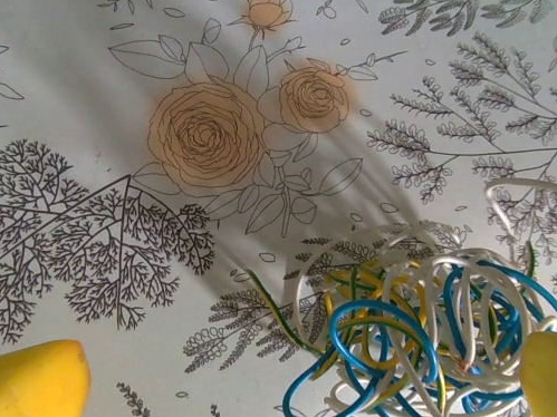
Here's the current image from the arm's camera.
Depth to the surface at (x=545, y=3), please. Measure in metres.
That's 0.189 metres.
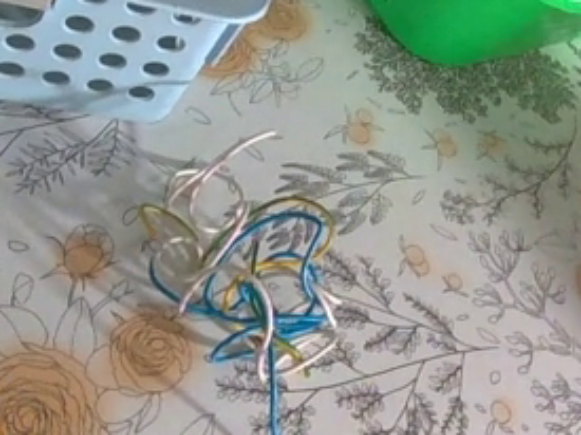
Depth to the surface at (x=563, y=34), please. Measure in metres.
That's 0.400 metres.
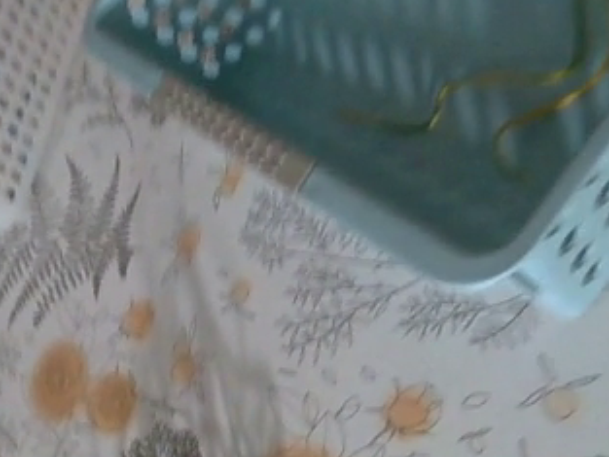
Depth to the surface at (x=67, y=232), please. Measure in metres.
That's 0.395 metres.
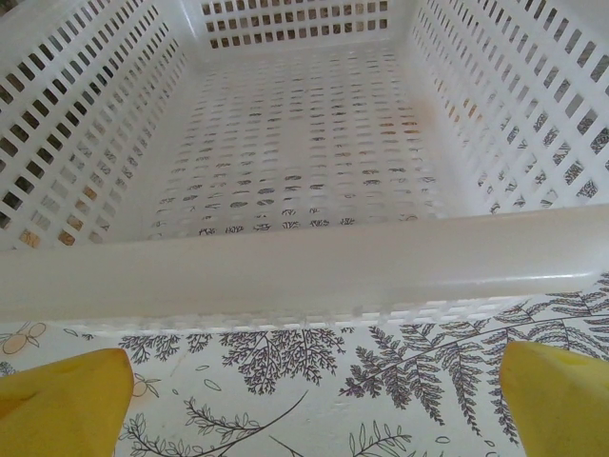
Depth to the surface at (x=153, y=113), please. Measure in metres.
That's 0.279 metres.
